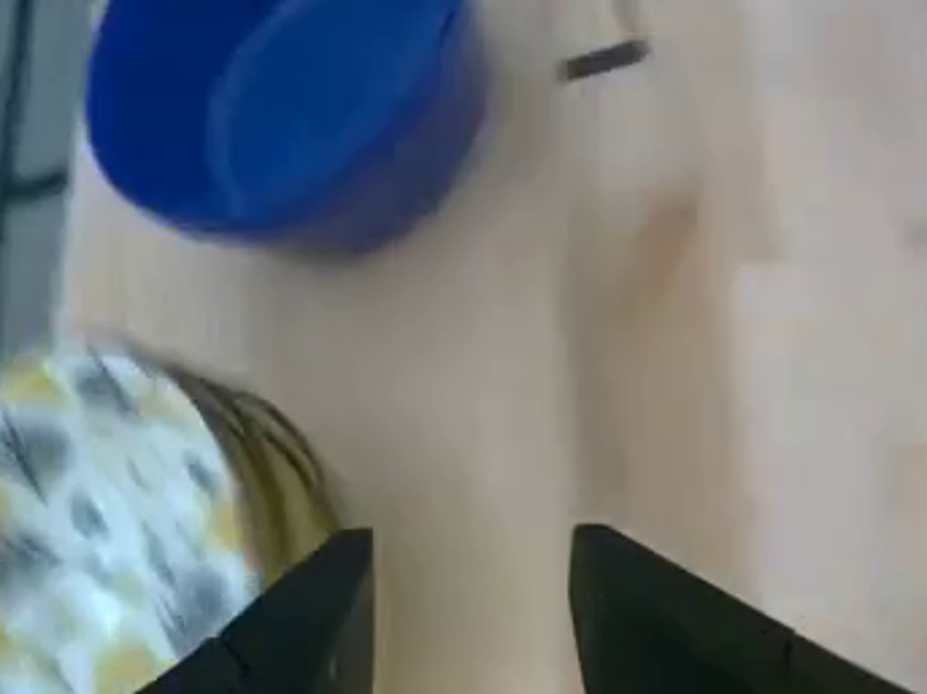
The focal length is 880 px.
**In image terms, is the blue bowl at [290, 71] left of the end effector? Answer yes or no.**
Yes

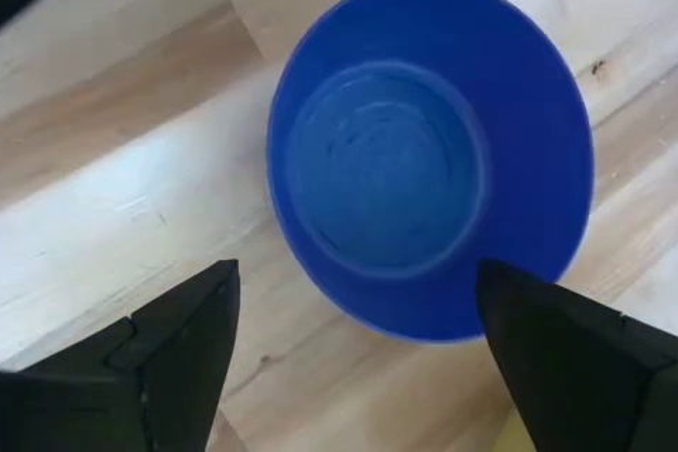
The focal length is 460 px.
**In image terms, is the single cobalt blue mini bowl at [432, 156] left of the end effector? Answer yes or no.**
No

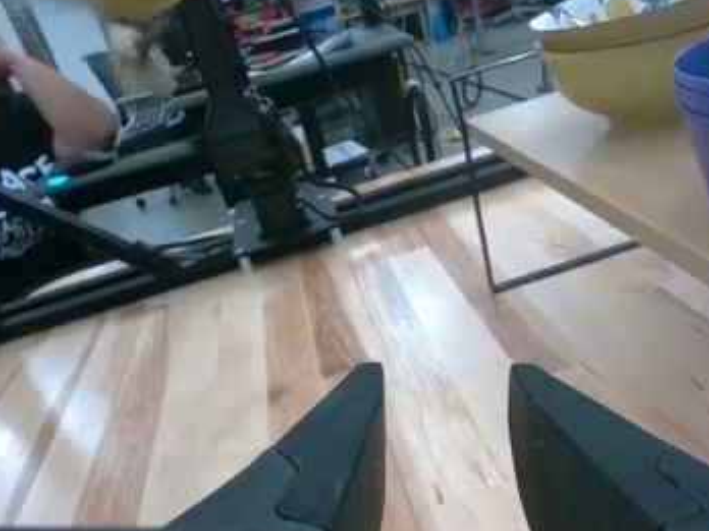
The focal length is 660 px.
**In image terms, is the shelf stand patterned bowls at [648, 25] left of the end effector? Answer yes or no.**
No

